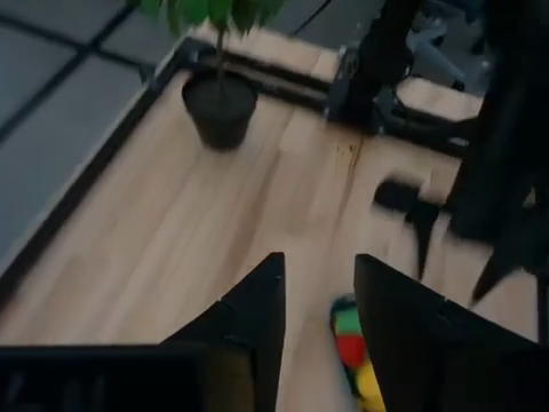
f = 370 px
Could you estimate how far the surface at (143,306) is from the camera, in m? About 0.515 metres.
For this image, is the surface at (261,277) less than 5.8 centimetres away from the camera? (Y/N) N
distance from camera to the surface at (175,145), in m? I'd estimate 0.660 metres.
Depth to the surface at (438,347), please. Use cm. I'd estimate 5.8 centimetres.
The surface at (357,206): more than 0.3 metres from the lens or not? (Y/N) Y
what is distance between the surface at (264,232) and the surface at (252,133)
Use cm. Around 20.6 centimetres.
